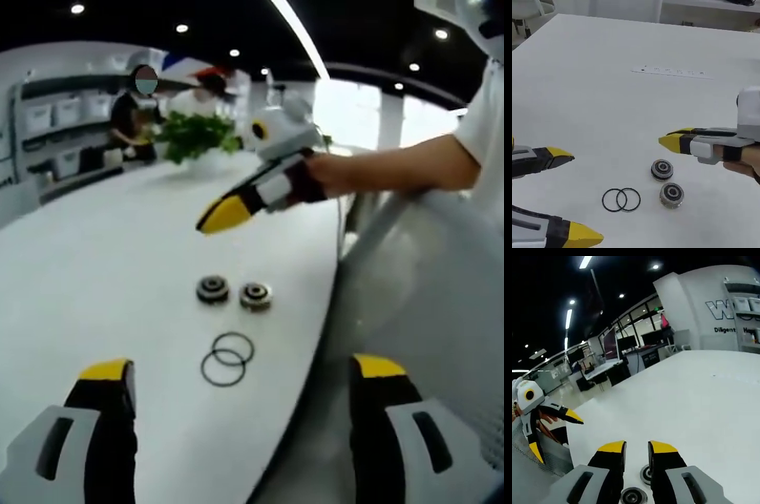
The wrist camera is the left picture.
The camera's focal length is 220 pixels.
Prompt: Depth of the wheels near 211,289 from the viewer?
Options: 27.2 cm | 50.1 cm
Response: 27.2 cm

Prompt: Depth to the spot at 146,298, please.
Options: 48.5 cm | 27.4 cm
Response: 27.4 cm

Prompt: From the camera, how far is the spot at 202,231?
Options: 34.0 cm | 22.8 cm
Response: 22.8 cm

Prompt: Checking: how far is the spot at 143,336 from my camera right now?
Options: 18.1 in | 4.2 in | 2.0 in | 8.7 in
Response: 8.7 in

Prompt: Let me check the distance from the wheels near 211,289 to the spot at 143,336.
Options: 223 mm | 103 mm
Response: 103 mm

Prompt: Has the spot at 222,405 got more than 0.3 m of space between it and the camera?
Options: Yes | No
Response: No

